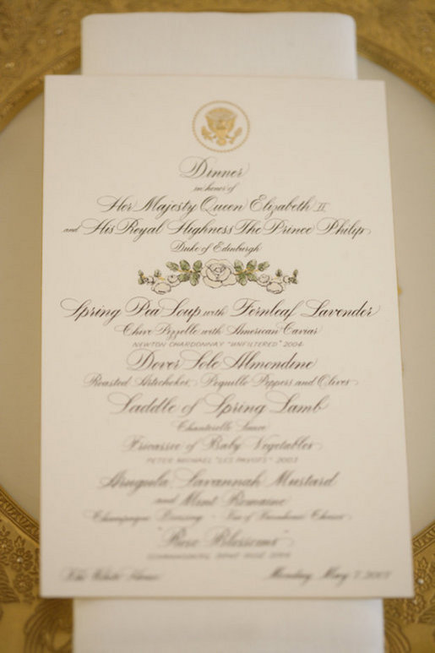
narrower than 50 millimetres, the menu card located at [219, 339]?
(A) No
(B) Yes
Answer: A
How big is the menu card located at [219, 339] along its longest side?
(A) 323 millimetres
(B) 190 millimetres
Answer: B
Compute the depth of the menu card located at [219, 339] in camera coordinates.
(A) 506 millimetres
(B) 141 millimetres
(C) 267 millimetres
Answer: C
